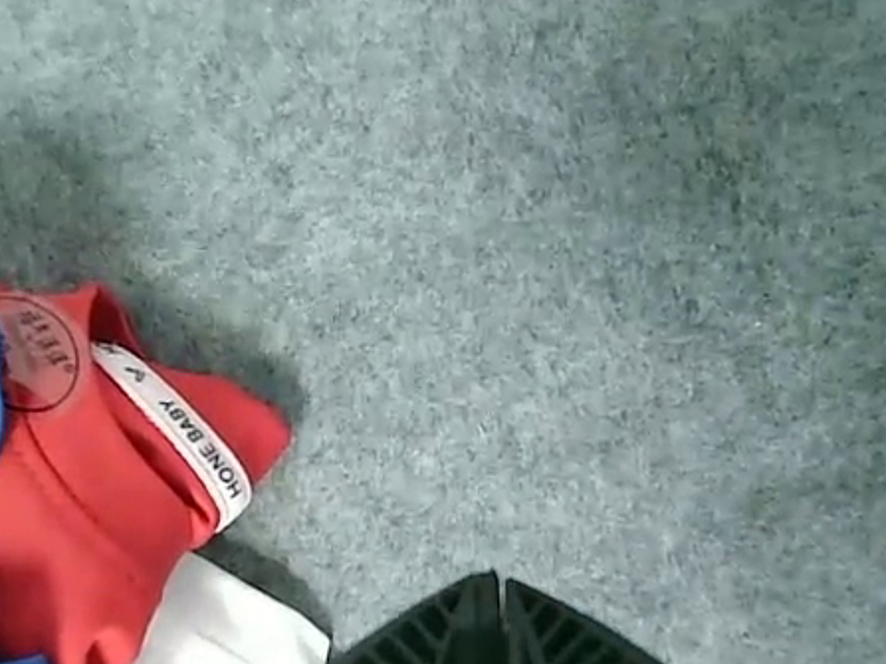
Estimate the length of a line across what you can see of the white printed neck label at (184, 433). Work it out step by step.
Actual span: about 4.8 cm
Edge pixels: (122, 347), (241, 513)
Span in pixels = sqrt((241 - 122)^2 + (513 - 347)^2) = 204 px
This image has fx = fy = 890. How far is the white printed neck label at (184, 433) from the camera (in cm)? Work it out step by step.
Depth = focal length * actual span / span in pixels = 890 * 4.8 / 204 = 20.9 cm
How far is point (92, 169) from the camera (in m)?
0.221
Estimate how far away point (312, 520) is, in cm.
23.4
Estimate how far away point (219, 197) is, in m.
0.220
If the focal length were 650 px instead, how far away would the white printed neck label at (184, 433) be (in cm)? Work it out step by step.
Depth = focal length * actual span / span in pixels = 650 * 4.8 / 204 = 15.3 cm
